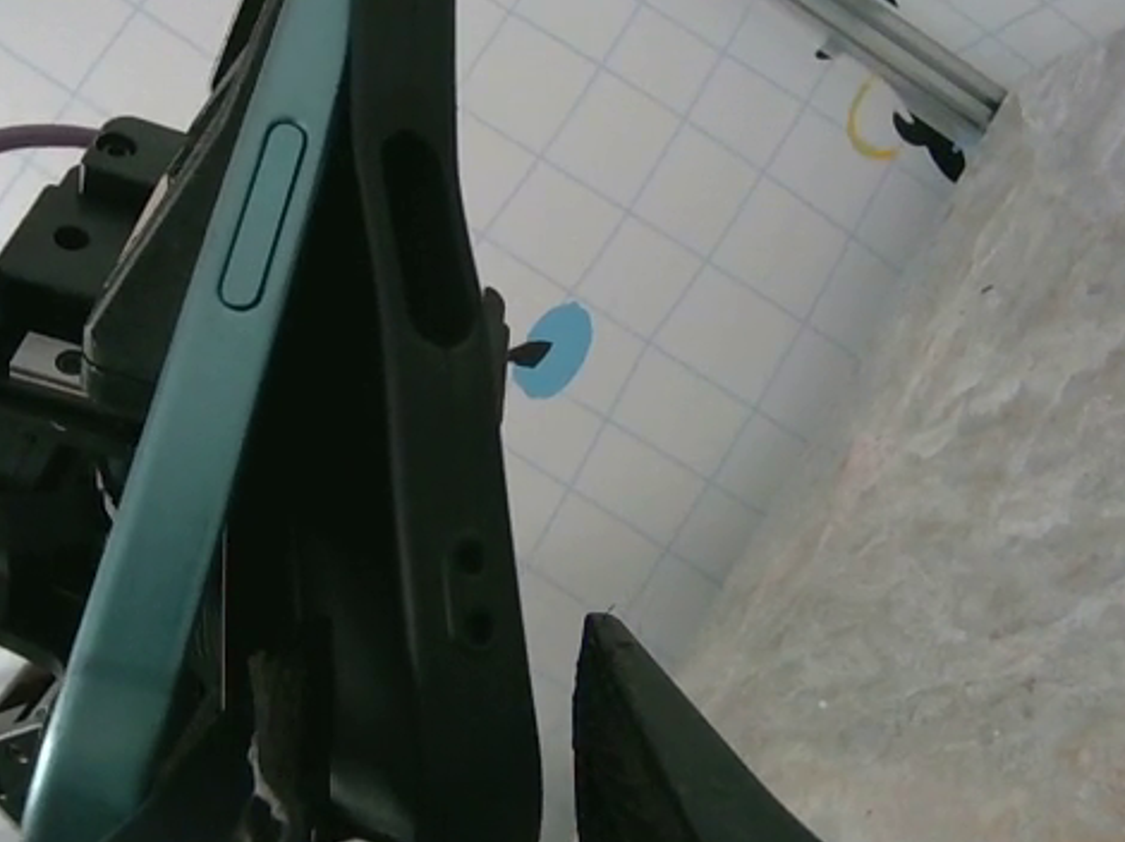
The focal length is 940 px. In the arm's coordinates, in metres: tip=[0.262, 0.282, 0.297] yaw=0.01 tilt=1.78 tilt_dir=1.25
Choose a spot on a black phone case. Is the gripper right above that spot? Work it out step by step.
Black phone case: at (432, 371)
Spot straight below the gripper: below the image
Offset right in the image ~ 0.025 m
Offset up in the image ~ -0.014 m, after correcting for the viewing angle (in raw pixels, the point is above the landing spot)
Image right, in the arm's axes = (cos(yaw), sin(yaw)) = (cos(0.01), sin(0.01)) = (1.000, 0.010)
Image up, in the arm's axes = (-sin(yaw), cos(yaw)) = (-0.010, 1.000)
Move = offset right * image right + offset up * image up = 0.025 * (1.000, 0.010) + (-0.014) * (-0.010, 1.000) = (0.025, -0.014) m
New position = tip + move = (0.262, 0.282) + (0.025, -0.014) = (0.287, 0.268) m
Length of the move = sqrt(0.025**2 + (-0.014)**2) = 0.029 m
Lined up (within 0.02 m)? 0.029 >= 0.02, so no
